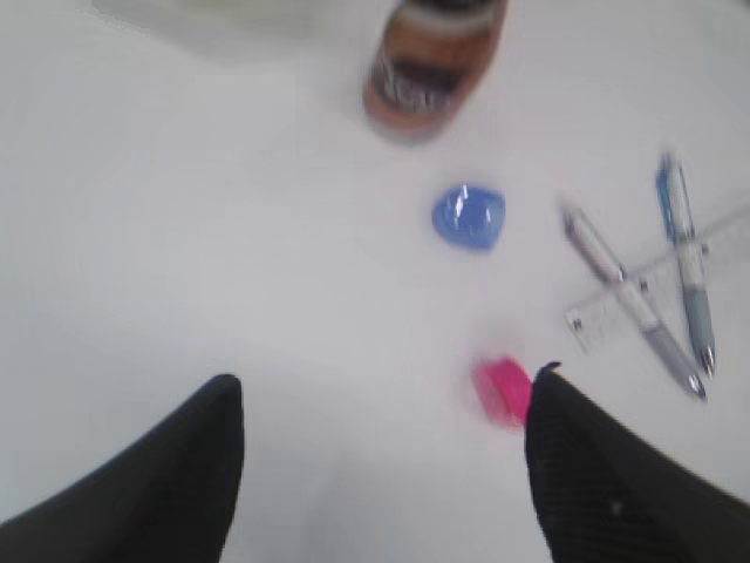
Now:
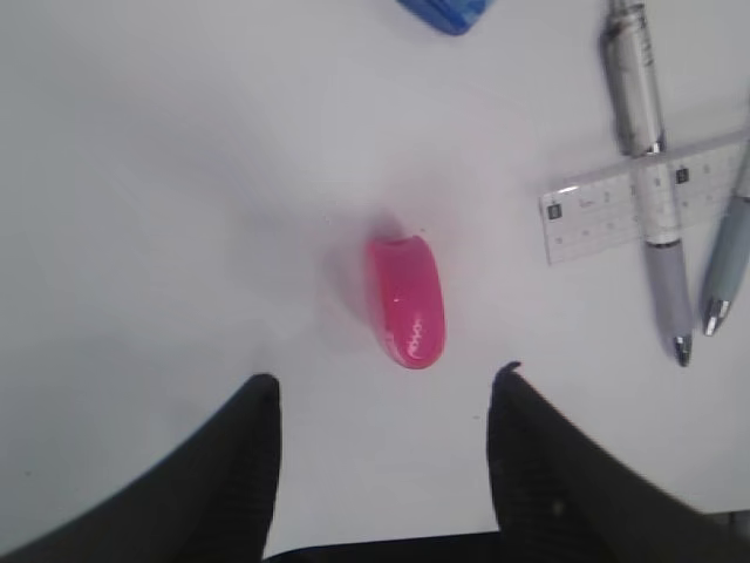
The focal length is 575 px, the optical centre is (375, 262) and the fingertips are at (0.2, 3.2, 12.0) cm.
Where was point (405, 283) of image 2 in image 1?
[511, 379]
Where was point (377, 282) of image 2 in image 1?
[494, 386]
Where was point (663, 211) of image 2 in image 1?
[643, 309]
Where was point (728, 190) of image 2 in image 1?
[678, 287]
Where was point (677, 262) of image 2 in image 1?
[666, 335]
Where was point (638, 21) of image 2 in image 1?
[580, 216]
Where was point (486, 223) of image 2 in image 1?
[539, 341]
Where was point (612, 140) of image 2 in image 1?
[593, 278]
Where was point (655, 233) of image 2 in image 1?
[644, 322]
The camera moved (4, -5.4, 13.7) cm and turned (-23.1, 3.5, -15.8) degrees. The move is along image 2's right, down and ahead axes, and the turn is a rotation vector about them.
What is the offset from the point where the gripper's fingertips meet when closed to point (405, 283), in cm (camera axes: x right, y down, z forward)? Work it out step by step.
Same point in image 1: (511, 379)
Lens distortion: small
With the camera's turn undone = (511, 379) rotated by (23.1, -3.5, 15.8) degrees = (469, 174)
Disparity in y = 174 - 283 = -109 px
Pixels from centre = 174 - 262 = -88 px
Depth = (focal length · move down - pixels from centre · move ahead) / disparity = (575 · (-5.4) - (-88) · 13.7) / (-109) = (-3105 - (-1205.6)) / (-109) = -1899.4 / (-109) = 17.4 cm
Right of the camera = (x - centre x) · depth / focal length = (405 - 375) · 17.4 / 575 = 0.9 cm
Down from the camera = (y - centre y) · depth / focal length = (283 - 262) · 17.4 / 575 = 0.6 cm
Offset = (right, down, depth) - fingertips = (0.9, 0.6, 17.4) - (0.2, 3.2, 12.0) = (0.7, -2.6, 5.4) cm
Would the fingertips close on that exact spot? no
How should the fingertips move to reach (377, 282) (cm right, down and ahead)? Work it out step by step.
Same point in image 1: (494, 386)
Lens distortion: small
With the camera's turn undone = (494, 386) rotated by (23.1, -3.5, 15.8) degrees = (451, 176)
Disparity in y = 176 - 282 = -106 px
Pixels from centre = 176 - 262 = -86 px
Depth = (focal length · move down - pixels from centre · move ahead) / disparity = (575 · (-5.4) - (-86) · 13.7) / (-106) = (-3105 - (-1178.2)) / (-106) = -1926.8 / (-106) = 18.2 cm
Right of the camera = (x - centre x) · depth / focal length = (377 - 375) · 18.2 / 575 = 0.1 cm
Down from the camera = (y - centre y) · depth / focal length = (282 - 262) · 18.2 / 575 = 0.6 cm
Offset = (right, down, depth) - fingertips = (0.1, 0.6, 18.2) - (0.2, 3.2, 12.0) = (-0.1, -2.6, 6.2) cm
Would the fingertips close on that exact spot? no
